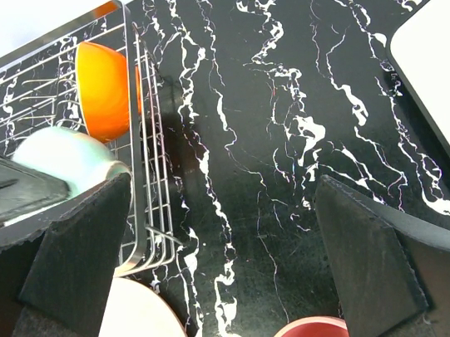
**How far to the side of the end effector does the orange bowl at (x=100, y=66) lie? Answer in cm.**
left by 12.0 cm

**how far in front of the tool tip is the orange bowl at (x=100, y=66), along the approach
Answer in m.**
0.185 m

